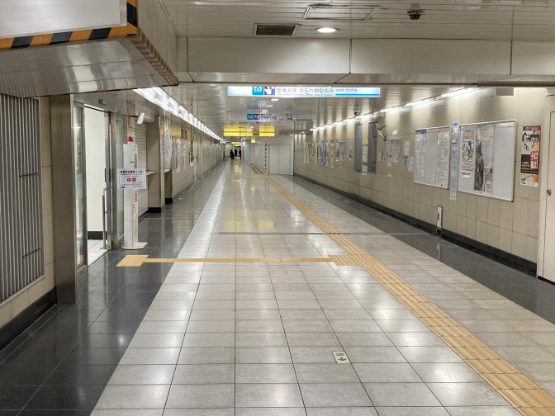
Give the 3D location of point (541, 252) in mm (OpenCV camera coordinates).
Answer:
(3410, 574, 7816)

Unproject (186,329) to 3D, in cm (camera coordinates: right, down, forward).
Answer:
(-83, 111, 541)

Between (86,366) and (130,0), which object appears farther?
(86,366)

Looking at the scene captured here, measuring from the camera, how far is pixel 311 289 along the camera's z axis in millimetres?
7068

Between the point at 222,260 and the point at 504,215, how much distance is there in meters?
4.21

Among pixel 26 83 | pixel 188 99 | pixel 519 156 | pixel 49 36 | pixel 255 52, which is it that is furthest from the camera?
pixel 188 99

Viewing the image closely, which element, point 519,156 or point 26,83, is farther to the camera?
point 519,156

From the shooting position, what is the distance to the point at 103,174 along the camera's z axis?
10.1 m

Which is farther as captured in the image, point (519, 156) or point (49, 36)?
point (519, 156)

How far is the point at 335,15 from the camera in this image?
16.9 feet

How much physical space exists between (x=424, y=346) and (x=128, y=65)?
10.7 feet

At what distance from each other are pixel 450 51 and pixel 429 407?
3.78 m

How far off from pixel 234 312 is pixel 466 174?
5.85 metres

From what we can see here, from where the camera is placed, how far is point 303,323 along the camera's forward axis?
18.7 feet

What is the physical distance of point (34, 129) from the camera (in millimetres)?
5608

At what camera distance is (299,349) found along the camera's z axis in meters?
4.92

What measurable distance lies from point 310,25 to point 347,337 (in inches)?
112

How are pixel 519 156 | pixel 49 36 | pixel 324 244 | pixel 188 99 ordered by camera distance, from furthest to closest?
pixel 188 99
pixel 324 244
pixel 519 156
pixel 49 36

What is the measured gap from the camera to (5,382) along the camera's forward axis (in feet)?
13.6

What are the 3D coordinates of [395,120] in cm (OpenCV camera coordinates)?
(283, -211, 1452)

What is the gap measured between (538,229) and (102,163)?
6812 millimetres

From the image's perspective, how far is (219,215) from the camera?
14779 mm

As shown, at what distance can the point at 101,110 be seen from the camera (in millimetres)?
8704
